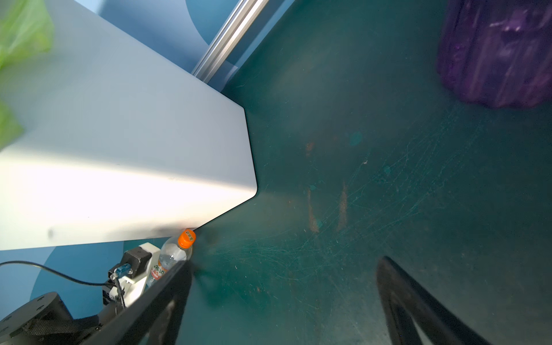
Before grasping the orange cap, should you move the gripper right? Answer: nope
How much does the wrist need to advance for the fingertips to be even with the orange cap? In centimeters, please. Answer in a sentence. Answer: Projected onto the approach axis, the distance from the fingertips to the orange cap comes to 22.4 centimetres.
